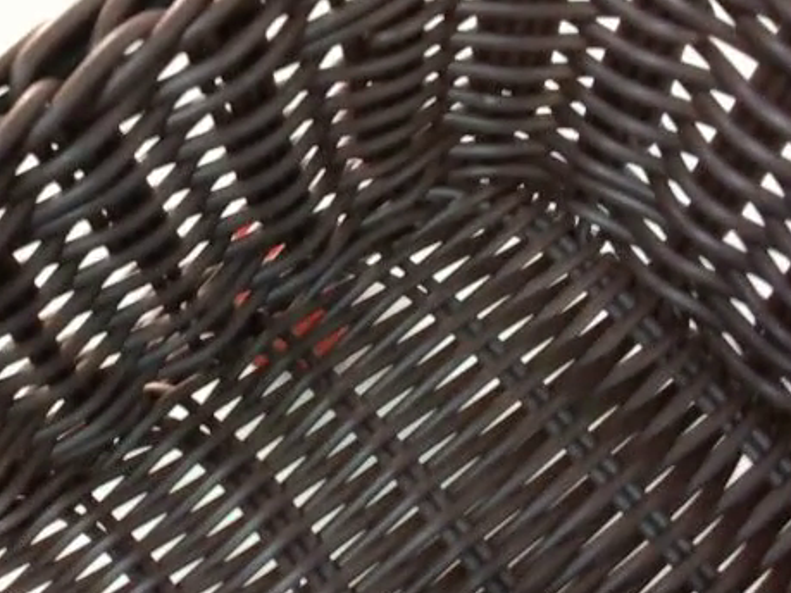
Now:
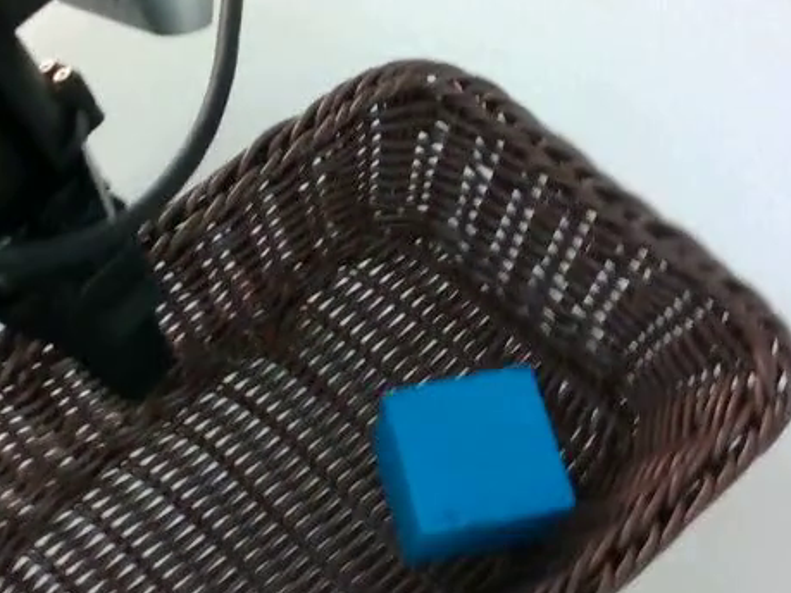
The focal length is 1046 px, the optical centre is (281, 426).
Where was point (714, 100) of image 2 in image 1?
out of view
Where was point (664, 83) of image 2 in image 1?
out of view
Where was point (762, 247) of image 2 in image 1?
out of view
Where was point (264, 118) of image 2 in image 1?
out of view
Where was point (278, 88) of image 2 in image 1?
out of view
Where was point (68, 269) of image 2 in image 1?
out of view
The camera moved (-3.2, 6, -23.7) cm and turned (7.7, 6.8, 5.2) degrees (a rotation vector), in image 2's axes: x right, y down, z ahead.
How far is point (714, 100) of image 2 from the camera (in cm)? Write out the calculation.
Same point in image 1: out of view, so can't triangulate
Estimated depth ≈ 60.1 cm
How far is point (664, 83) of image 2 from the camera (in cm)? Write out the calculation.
Same point in image 1: out of view, so can't triangulate
Estimated depth ≈ 60.9 cm
